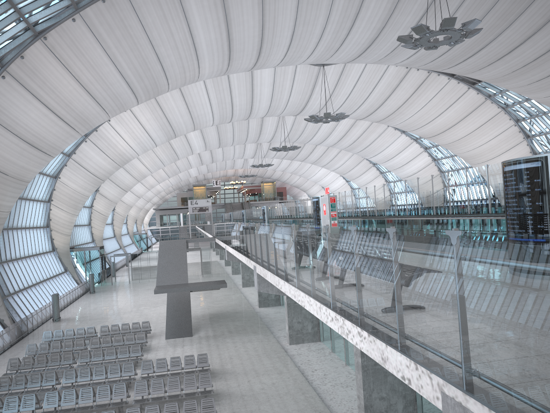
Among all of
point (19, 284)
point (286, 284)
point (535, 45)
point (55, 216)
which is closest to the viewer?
point (286, 284)

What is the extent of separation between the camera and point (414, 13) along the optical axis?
28.4 m

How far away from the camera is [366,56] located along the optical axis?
33.6 m

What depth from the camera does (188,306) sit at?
28.5 m

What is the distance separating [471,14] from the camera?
94.2 feet

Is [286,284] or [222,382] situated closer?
[286,284]

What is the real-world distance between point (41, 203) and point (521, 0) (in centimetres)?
3848

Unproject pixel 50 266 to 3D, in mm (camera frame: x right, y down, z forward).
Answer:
(-19584, 5264, 41498)

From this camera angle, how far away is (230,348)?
22669 millimetres

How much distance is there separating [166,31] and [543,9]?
870 inches

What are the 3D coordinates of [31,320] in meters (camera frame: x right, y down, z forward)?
(-15.28, 7.13, 29.88)

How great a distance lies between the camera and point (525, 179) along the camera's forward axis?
7.35 m

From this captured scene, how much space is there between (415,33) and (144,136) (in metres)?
29.1

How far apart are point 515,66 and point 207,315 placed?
89.9 ft

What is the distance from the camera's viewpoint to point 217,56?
94.0 feet

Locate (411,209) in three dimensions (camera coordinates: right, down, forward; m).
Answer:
(4.92, 0.13, 17.14)

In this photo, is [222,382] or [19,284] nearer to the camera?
[222,382]

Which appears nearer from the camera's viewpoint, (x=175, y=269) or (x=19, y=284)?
(x=175, y=269)

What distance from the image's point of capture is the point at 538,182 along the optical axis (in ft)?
23.5

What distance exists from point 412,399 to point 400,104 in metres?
39.4

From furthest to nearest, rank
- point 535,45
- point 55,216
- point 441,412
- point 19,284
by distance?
1. point 55,216
2. point 19,284
3. point 535,45
4. point 441,412

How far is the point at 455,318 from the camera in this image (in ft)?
10.4

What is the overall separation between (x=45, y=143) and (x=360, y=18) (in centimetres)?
1961
